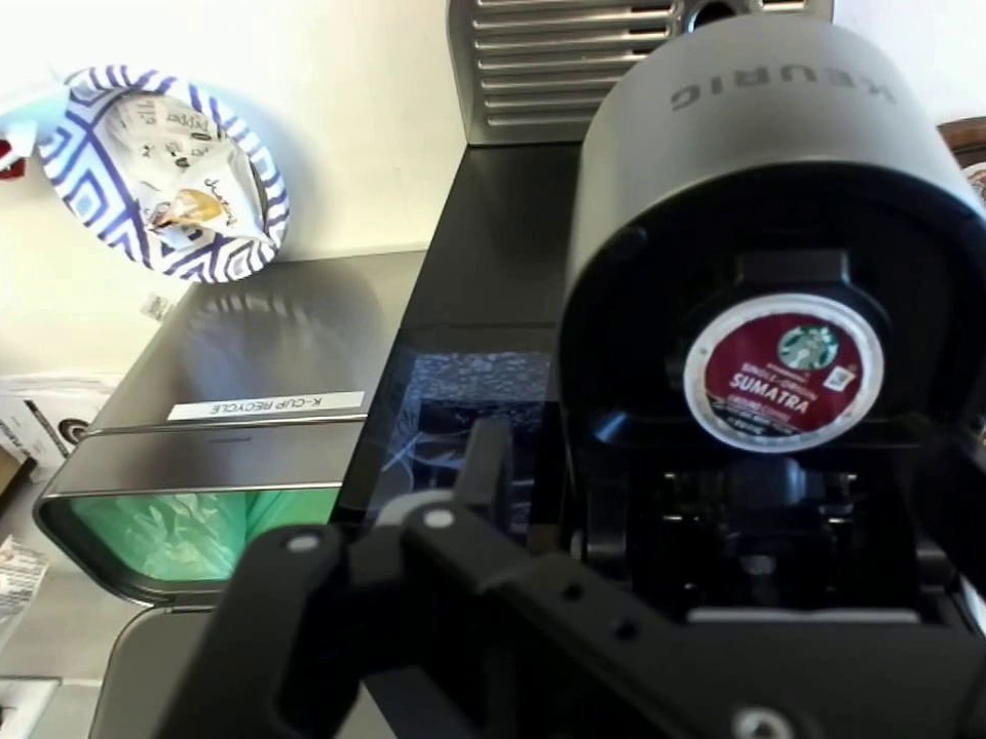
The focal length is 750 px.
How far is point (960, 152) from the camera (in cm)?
44.0
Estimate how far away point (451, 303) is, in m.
0.334
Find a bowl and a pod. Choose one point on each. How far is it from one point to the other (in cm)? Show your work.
Bowl: at (77, 174), depth ≈ 48.5 cm
Pod: at (786, 374), depth ≈ 19.4 cm
Gap across the image ≈ 39.4 cm
Depth gap = 48.5 - 19.4 = 29.1 cm
Straight-line distance = sqrt(gap across the image^2 + depth gap^2) = sqrt(39.4^2 + 29.1^2) = 49.0 cm
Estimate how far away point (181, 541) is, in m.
0.489
